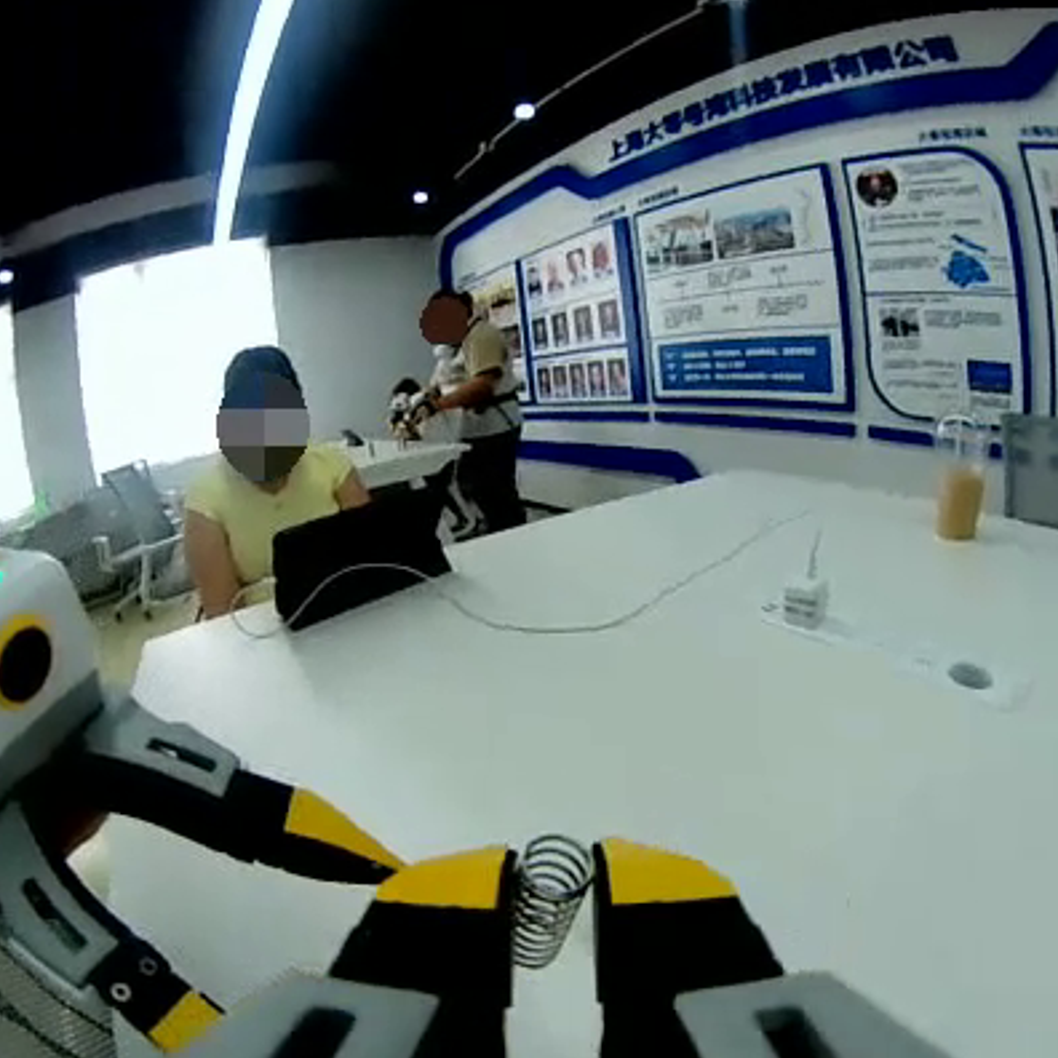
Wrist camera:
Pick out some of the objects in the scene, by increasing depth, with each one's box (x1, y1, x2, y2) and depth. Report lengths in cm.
- white power adapter: [780, 529, 828, 628]; 46.7 cm
- black laptop: [273, 489, 452, 631]; 62.2 cm

